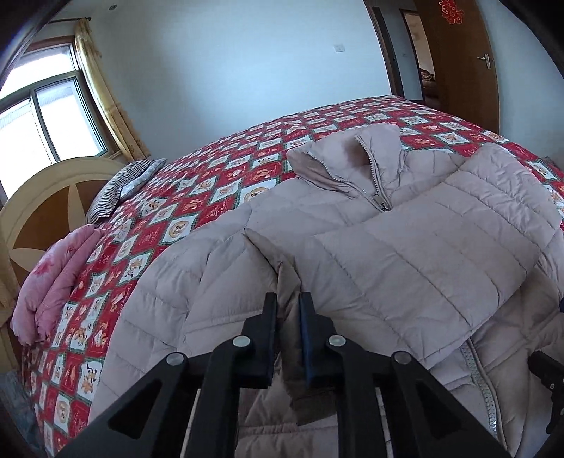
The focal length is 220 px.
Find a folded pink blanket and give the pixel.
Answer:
[53, 282]

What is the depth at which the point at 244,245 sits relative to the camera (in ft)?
0.677

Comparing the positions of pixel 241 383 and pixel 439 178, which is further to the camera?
pixel 439 178

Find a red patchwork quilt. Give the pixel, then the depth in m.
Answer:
[212, 183], 0.578 m

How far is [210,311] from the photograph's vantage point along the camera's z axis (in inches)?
6.13

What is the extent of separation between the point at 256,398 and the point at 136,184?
4.185ft

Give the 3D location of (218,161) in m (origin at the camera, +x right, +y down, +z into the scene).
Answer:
(-0.241, -0.299, 0.735)

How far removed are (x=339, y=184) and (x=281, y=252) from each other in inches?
6.33

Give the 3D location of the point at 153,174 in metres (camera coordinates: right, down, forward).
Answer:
(-0.853, -0.445, 1.180)

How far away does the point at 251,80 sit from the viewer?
1.622m

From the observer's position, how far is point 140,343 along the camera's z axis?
0.630ft

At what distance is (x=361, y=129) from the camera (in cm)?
29.6

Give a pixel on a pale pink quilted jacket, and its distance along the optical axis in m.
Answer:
[405, 254], 0.146 m

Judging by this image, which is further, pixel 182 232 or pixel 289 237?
pixel 182 232

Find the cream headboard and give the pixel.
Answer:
(42,197)

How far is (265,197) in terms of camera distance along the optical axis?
0.324 metres

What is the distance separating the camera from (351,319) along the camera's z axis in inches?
4.52

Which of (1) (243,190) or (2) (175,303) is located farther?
(1) (243,190)

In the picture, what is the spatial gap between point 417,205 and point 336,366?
0.198 metres

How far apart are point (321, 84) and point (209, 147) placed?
1.368 meters

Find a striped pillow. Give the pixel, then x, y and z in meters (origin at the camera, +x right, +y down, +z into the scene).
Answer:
(120, 183), at (-0.985, -0.353, 0.998)

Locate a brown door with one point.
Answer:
(458, 63)

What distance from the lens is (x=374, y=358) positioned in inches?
2.54
